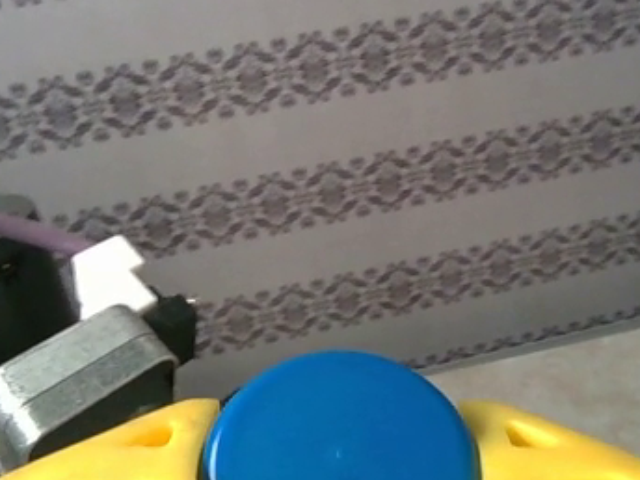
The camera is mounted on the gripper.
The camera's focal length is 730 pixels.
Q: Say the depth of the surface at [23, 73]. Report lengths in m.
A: About 0.641 m.
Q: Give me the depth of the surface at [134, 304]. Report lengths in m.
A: About 0.199 m.
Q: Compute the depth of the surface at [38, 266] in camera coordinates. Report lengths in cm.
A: About 25.7 cm.
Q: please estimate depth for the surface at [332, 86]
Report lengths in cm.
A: About 69.5 cm.
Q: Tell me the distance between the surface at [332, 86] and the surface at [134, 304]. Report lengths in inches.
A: About 20.7 in.
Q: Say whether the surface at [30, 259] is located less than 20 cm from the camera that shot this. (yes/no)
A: No.
